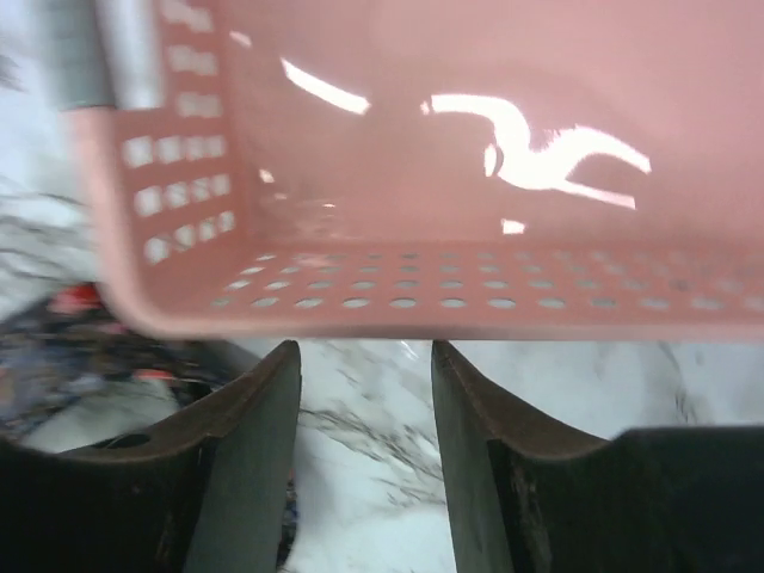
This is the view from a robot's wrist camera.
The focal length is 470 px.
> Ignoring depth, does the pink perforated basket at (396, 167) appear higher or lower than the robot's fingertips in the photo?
higher
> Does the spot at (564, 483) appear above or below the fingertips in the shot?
below
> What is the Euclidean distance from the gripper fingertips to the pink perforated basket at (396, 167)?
8.7 centimetres
